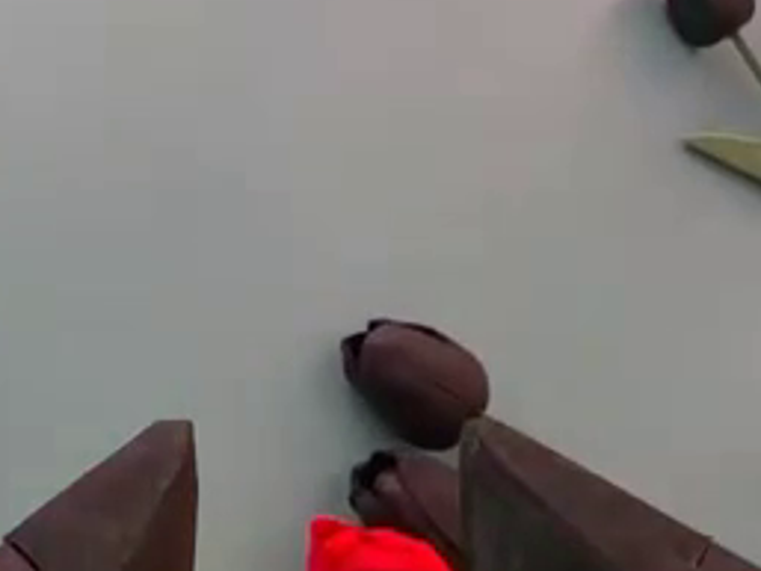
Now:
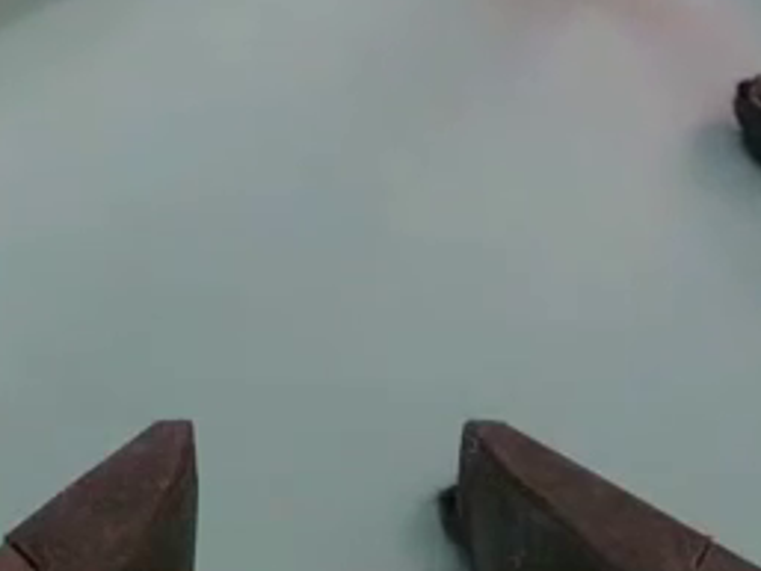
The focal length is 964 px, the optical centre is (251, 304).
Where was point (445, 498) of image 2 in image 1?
[349, 344]
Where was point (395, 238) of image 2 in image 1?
[312, 82]
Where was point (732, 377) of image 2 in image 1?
[635, 245]
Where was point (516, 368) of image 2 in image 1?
[426, 222]
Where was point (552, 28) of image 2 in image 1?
out of view
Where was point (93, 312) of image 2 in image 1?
out of view
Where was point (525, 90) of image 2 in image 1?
out of view
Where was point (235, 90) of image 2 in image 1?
out of view
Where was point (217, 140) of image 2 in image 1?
out of view
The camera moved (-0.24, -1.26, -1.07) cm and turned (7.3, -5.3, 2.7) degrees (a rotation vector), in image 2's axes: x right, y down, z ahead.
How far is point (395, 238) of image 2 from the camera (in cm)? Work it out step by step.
Same point in image 1: (312, 82)
Lens distortion: small
Without the rotation = (312, 82) rotated by (-7.3, 5.3, -2.7) degrees = (393, 202)
Shift in y = 202 - 238 = -36 px
Pixels from centre = 202 - 304 = -102 px
Depth = (focal length × move down - pixels from centre × move ahead) / shift = (964 × (-1.26) - (-102) × (-1.07)) / (-36) = (-1214.64 - 109.14) / (-36) = -1323.78 / (-36) = 36.8 cm
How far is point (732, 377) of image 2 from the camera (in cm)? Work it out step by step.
Same point in image 1: (635, 245)
Lens distortion: small
Without the rotation = (635, 245) rotated by (-7.3, 5.3, -2.7) degrees = (742, 347)
Shift in y = 347 - 377 = -30 px
Pixels from centre = 347 - 304 = 43 px
Depth = (focal length × move down - pixels from centre × move ahead) / shift = (964 × (-1.26) - 43 × (-1.07)) / (-30) = (-1214.64 - (-46.01)) / (-30) = -1168.63 / (-30) = 39.0 cm
